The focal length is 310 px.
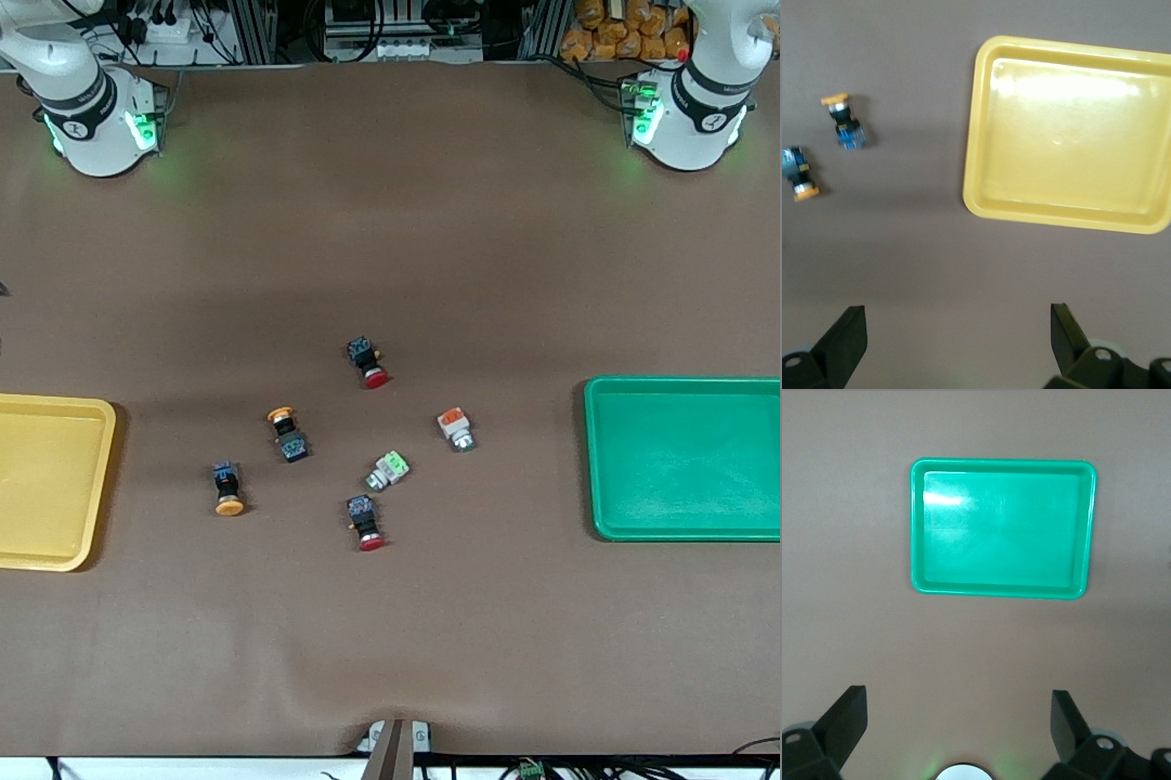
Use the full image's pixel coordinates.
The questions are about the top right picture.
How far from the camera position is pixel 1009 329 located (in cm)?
57.8

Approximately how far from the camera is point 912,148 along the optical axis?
0.494 m

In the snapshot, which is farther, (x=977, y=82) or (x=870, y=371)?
(x=870, y=371)

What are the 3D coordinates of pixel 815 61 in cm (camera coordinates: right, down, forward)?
(-23.9, -19.7, 46.4)

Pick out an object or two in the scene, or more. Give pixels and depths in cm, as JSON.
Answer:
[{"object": "yellow tray", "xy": [1082, 223], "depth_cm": 49.5}]

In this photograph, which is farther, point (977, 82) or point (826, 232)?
point (826, 232)

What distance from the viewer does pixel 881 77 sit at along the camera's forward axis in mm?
467

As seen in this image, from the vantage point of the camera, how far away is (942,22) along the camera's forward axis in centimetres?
44.4

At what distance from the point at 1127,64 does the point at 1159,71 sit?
0.050m

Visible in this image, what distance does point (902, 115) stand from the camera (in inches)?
18.94

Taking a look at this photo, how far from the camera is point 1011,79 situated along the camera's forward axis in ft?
1.512

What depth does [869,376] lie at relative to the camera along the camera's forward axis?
617mm

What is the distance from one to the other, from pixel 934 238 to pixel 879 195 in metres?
0.117

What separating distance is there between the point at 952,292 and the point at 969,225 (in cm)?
13.3

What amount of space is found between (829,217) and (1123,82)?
51.3 cm

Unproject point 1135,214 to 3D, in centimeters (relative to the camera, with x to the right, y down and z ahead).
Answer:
(26.3, 3.3, 51.3)

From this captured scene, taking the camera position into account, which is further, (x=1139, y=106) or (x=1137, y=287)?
(x=1137, y=287)

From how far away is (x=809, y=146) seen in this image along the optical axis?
0.499 meters
